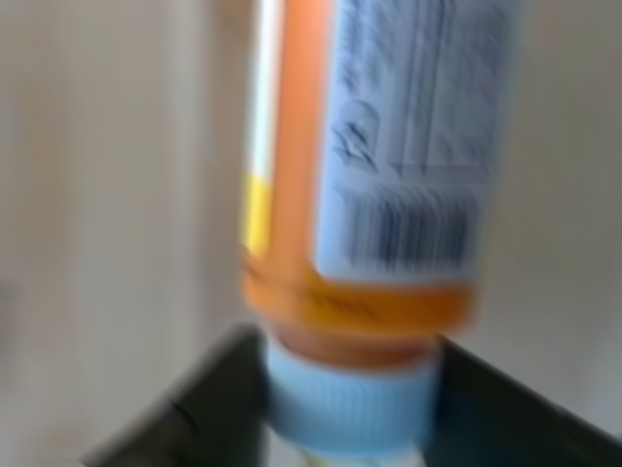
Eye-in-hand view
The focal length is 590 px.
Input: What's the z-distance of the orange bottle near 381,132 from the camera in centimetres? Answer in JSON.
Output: {"estimate_cm": 7.0}
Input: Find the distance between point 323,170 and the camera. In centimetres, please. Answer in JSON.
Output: {"estimate_cm": 7.2}
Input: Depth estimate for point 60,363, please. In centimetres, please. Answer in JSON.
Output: {"estimate_cm": 13.6}
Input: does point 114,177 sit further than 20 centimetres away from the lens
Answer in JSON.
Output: {"estimate": false}
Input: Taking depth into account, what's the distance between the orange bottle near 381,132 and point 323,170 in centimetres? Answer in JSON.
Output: {"estimate_cm": 0.8}
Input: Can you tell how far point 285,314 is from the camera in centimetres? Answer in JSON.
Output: {"estimate_cm": 7.7}
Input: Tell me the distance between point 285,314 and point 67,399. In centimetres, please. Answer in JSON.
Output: {"estimate_cm": 8.8}
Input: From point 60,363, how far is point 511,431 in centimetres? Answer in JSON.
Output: {"estimate_cm": 10.7}
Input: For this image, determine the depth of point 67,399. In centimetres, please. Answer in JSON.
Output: {"estimate_cm": 13.8}
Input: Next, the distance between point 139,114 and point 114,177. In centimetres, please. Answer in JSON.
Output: {"estimate_cm": 1.5}
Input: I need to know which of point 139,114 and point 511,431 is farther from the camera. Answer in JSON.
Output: {"estimate": "point 139,114"}
